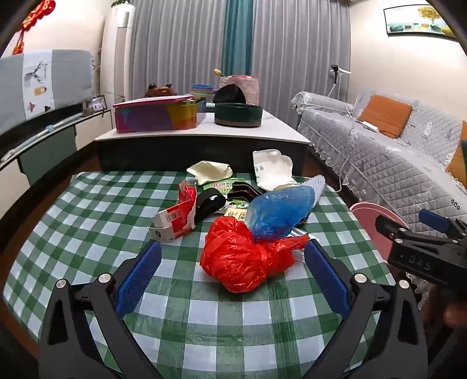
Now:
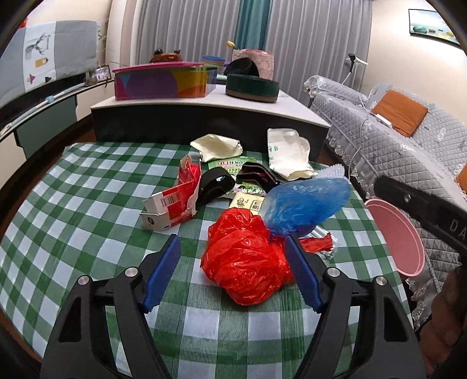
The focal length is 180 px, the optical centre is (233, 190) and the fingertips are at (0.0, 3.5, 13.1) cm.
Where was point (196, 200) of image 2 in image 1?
[194, 216]
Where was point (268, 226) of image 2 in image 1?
[252, 230]
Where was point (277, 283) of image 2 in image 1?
[262, 274]
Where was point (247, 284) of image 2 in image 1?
[236, 272]
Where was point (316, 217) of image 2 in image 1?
[289, 218]
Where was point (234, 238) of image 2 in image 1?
[223, 238]
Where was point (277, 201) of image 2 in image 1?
[257, 210]
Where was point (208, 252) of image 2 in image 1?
[204, 251]
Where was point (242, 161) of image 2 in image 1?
[232, 181]
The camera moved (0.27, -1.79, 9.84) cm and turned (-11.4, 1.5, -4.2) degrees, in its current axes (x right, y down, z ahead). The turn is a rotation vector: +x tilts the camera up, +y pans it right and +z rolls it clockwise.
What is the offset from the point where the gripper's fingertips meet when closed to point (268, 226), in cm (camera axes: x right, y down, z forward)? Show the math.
In image 1: (252, 230)
Lens distortion: too large to triangulate
Estimated depth ≈ 17.6 cm
Right of the camera = (x − centre x) × depth ÷ focal length = (268 − 233) × 17.6 ÷ 180 = 3.4 cm
Down from the camera = (y − centre y) × depth ÷ focal length = (226 − 190) × 17.6 ÷ 180 = 3.5 cm
From the fingertips = (right, down, depth) − fingertips = (3.4, 3.5, 17.6) − (0.0, 3.5, 13.1) = (3.4, 0.0, 4.5) cm
Between the fingers? no
